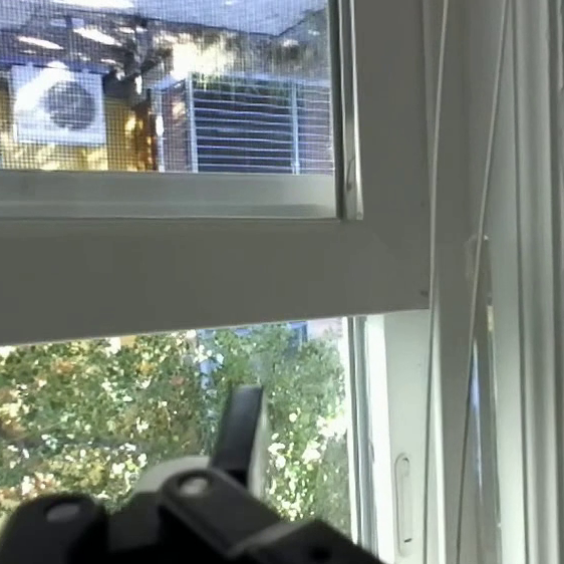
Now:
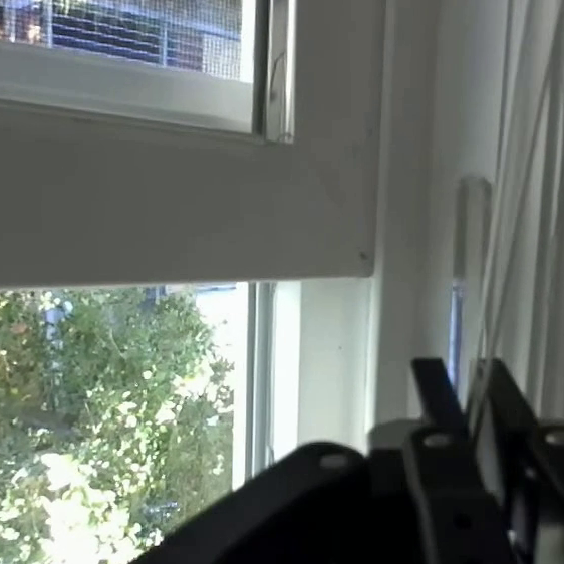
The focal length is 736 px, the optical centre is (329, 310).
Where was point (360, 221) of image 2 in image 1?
[419, 268]
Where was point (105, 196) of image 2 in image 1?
[237, 267]
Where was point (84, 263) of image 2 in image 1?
[226, 311]
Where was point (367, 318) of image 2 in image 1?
[432, 342]
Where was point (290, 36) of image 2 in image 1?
[357, 145]
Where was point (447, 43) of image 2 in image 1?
[476, 133]
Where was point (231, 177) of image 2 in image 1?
[319, 247]
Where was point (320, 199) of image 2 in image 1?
[386, 255]
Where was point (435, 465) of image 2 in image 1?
on the gripper
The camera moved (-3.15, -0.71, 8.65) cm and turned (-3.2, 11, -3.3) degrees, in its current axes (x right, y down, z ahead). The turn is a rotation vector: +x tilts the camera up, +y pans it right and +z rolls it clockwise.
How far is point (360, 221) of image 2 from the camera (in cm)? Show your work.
Same point in image 1: (419, 268)
Lens distortion: small
Without the rotation = (419, 268) rotated by (3.2, -11, 3.3) degrees = (281, 228)
Disparity in x = 281 − 360 = -79 px
Pixels from centre = 281 − 329 = -48 px
Depth = (focal length × move right − pixels from centre × move ahead) / disparity = (736 × (-3.15) − (-48) × 8.65) / (-79) = (-2318.4 − (-415.2)) / (-79) = -1903.2 / (-79) = 24.1 cm
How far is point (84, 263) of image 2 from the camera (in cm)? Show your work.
Same point in image 1: (226, 311)
Lens distortion: small
Without the rotation = (226, 311) rotated by (3.2, -11, 3.3) degrees = (77, 258)
Disparity in x = 77 − 84 = -7 px, too small to triangulate
Depth by eye ≈ 17.3 cm
